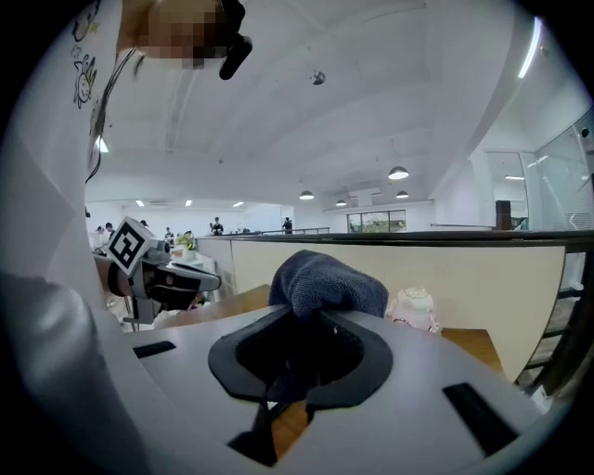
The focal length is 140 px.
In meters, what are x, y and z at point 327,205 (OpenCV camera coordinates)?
(1.026, -1.365, 6.289)

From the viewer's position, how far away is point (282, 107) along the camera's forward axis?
2.29 metres

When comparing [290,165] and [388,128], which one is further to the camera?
[290,165]

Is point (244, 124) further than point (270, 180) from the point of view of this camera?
No

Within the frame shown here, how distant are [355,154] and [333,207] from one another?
8.934 feet

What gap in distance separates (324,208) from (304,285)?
6346mm

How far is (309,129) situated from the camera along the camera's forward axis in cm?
296.5

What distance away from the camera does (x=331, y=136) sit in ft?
10.53

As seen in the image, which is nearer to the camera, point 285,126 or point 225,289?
point 225,289

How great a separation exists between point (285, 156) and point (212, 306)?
444.6 cm

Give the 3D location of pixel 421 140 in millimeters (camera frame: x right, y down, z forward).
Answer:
(3226, -2615, 2720)

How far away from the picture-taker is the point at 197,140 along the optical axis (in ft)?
8.86

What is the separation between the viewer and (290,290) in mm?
100

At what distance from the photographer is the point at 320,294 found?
0.09 metres

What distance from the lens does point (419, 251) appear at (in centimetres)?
33.1

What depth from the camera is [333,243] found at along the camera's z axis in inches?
20.24

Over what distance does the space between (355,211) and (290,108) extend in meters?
4.84
